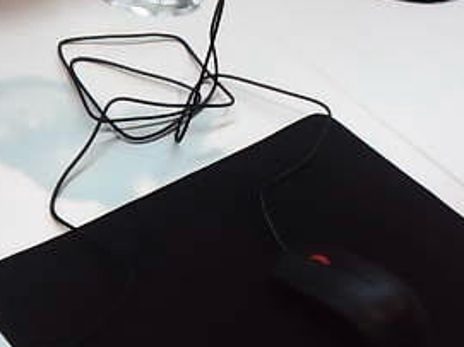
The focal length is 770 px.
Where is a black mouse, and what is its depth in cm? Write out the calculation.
Location: (338, 281)
Edges: (300, 253), (423, 339)
Size in pixels = √((423 − 300)² + (339 − 253)²) = 150 px
Physical size ≈ 9.8 cm
Depth = focal length × physical size / size in pixels = 770 × 9.8 / 150 = 50.3 cm
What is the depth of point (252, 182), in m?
0.601
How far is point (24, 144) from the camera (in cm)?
58.8
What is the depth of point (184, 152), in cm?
61.6
